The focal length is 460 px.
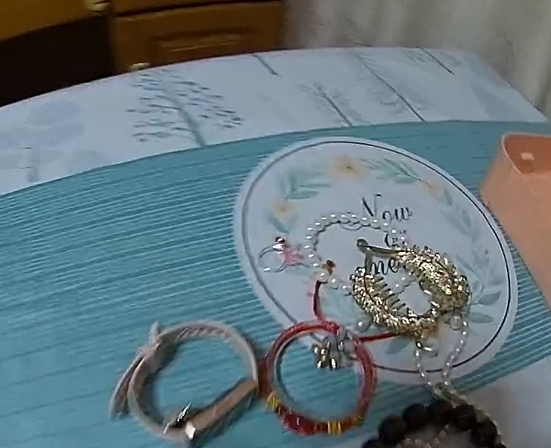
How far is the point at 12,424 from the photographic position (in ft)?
0.63

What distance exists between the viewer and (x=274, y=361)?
235mm

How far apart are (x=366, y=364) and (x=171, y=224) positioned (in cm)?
14.9

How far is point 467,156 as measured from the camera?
0.39m

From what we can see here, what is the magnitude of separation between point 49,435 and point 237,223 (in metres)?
0.17

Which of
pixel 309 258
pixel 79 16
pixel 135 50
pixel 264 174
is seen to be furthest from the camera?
pixel 135 50

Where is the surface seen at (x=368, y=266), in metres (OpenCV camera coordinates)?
(0.059, 0.025, 0.286)

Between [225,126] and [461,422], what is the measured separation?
10.73 inches

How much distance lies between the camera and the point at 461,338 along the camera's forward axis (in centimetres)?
26.2

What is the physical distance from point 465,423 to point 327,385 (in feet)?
0.27

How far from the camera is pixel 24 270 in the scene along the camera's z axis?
25.5 centimetres

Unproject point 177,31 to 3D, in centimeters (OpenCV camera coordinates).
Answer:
(-17.4, -39.4, 85.2)

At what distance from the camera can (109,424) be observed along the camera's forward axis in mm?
201

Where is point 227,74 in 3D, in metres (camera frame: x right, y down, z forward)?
(-0.040, -0.145, 0.424)

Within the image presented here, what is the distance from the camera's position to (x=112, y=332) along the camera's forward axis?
235 millimetres

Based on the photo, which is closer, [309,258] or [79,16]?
[309,258]

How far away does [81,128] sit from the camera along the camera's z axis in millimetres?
352

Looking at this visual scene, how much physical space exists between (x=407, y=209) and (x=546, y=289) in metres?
0.12

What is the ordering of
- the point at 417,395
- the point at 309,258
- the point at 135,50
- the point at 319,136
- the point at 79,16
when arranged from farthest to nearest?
the point at 135,50 → the point at 79,16 → the point at 319,136 → the point at 309,258 → the point at 417,395

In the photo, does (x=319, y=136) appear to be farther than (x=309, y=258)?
Yes

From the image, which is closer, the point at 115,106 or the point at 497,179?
the point at 497,179

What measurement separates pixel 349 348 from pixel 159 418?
111mm

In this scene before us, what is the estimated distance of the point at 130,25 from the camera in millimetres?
799
